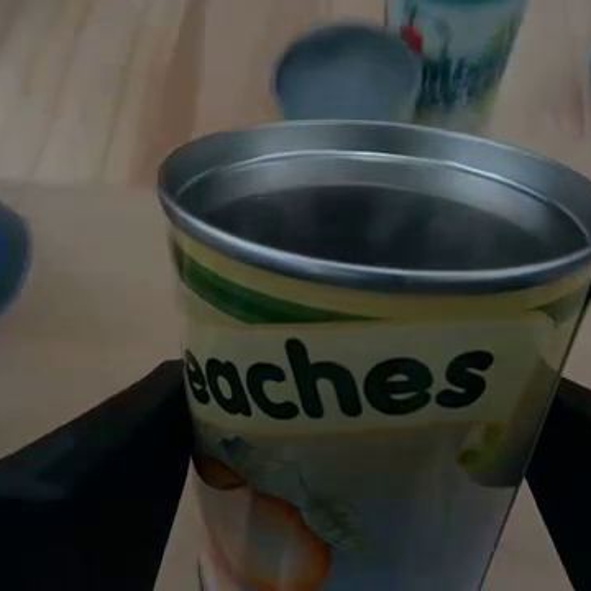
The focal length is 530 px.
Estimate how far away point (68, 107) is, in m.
0.305
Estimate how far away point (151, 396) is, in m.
0.086
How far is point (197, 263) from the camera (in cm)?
6.6
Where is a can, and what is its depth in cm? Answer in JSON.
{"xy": [388, 245], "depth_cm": 11.2}
